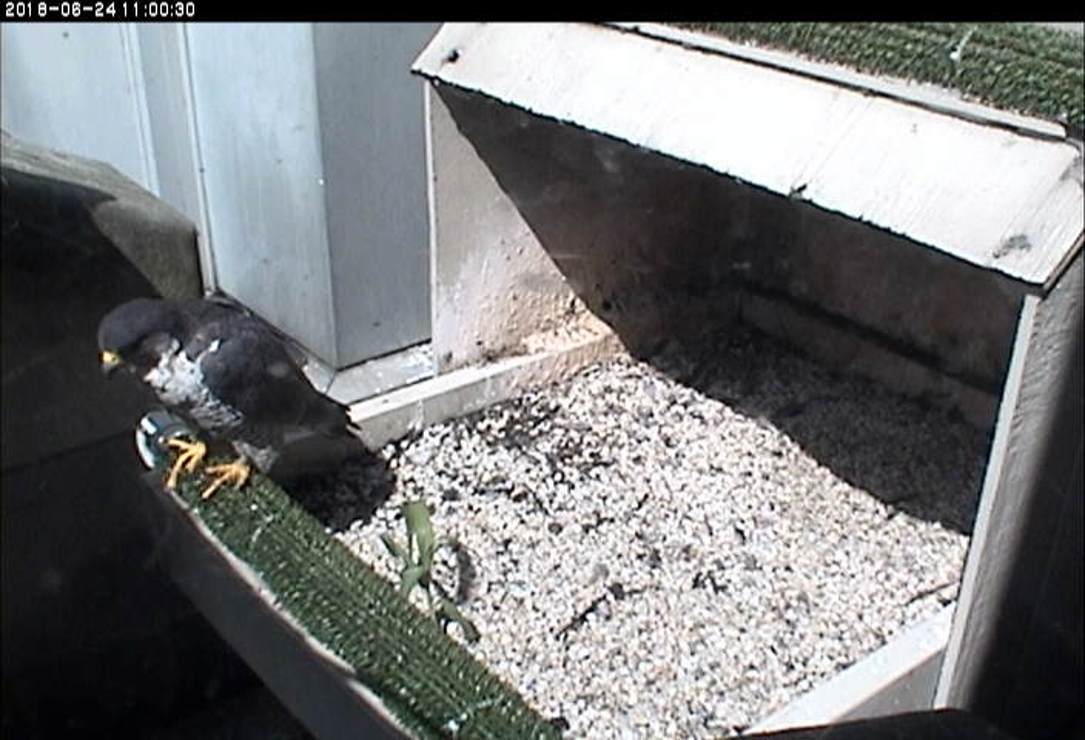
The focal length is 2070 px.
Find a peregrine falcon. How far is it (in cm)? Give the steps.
Location: (222, 384)
Opposite edges: (108, 313), (361, 452)
Size in pixels = sqrt((361 - 108)^2 + (452 - 313)^2) = 289 px
Physical size ≈ 33.9 cm
Distance = focal length * physical size / size in pixels = 2070 * 33.9 / 289 = 242.8 cm
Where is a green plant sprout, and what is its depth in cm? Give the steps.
Location: (424, 566)
Opposite edges: (401, 509), (469, 642)
Size in pixels = sqrt((469 - 401)^2 + (642 - 509)^2) = 149 px
Physical size ≈ 17.9 cm
Distance = focal length * physical size / size in pixels = 2070 * 17.9 / 149 = 248.7 cm
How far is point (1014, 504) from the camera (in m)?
2.147
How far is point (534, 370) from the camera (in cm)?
298.6
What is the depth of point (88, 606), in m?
2.154
